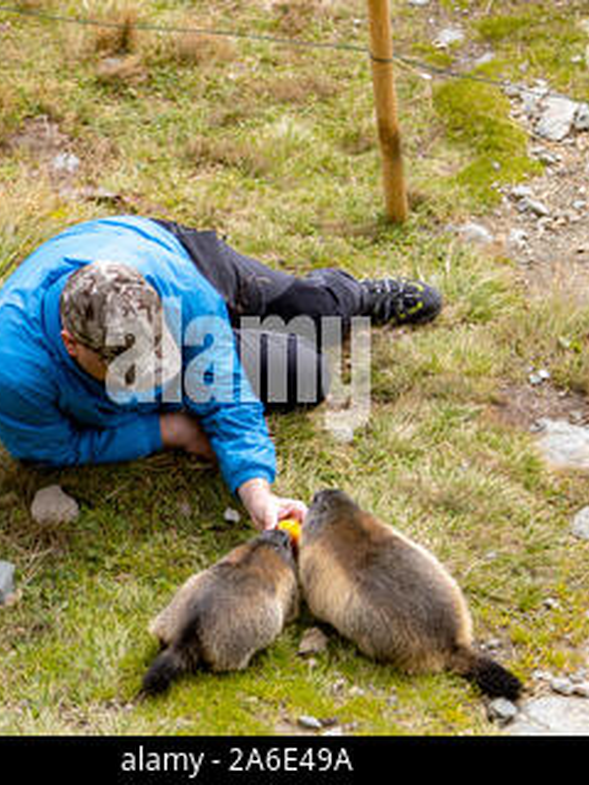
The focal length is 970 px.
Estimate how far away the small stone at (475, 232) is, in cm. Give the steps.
Endpoints: (457, 228), (494, 239)
Real size ≈ 29.1 cm
Size in the image = √((494 − 457)² + (239 − 228)²) = 39 px
Depth = focal length × real size / size in the image = 970 × 29.1 / 39 = 723.8 cm
